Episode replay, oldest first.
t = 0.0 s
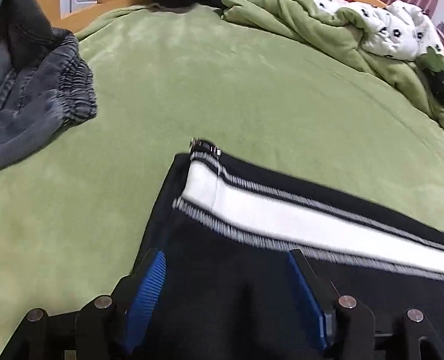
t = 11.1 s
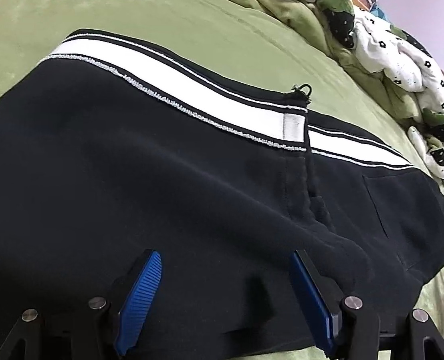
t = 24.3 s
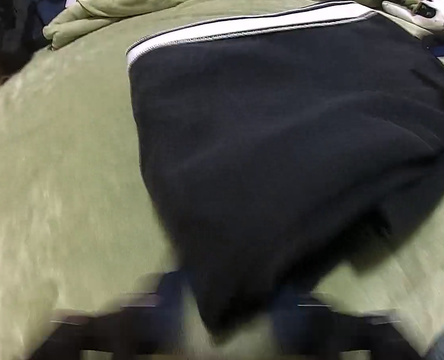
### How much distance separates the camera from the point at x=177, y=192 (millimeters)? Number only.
129

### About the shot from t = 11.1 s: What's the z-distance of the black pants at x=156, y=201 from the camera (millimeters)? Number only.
141

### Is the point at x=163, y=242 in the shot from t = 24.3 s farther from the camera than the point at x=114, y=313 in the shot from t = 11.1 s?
Yes

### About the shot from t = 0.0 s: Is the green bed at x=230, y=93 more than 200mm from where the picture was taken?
Yes

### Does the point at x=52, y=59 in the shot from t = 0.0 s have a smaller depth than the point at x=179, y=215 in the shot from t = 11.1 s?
No

